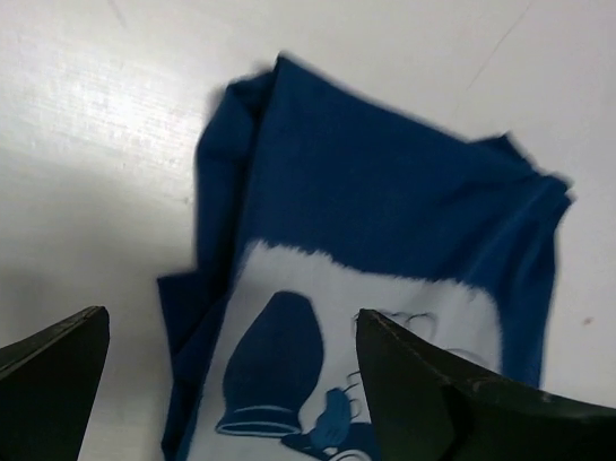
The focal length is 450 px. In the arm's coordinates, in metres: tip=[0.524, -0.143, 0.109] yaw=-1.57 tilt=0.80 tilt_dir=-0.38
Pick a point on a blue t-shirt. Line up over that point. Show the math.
Blue t-shirt: pixel (367, 218)
Spot straight below the gripper: (178, 277)
Error right in the image ~ 0.096 m
Error up in the image ~ 0.030 m
Image right, in the arm's axes = (cos(yaw), sin(yaw)) = (cos(-1.57), sin(-1.57)) = (0.001, -1.000)
Image up, in the arm's axes = (-sin(yaw), cos(yaw)) = (1.000, 0.001)
Move = error right * image right + error up * image up = 0.096 * (0.001, -1.000) + 0.030 * (1.000, 0.001) = (0.030, -0.096) m
Target = tip + move = (0.524, -0.143) + (0.030, -0.096) = (0.554, -0.239) m
Distance to move = sqrt(0.030**2 + (-0.096)**2) = 0.101 m
Lined up before the move (within 0.02 m)? 0.101 >= 0.02, so no
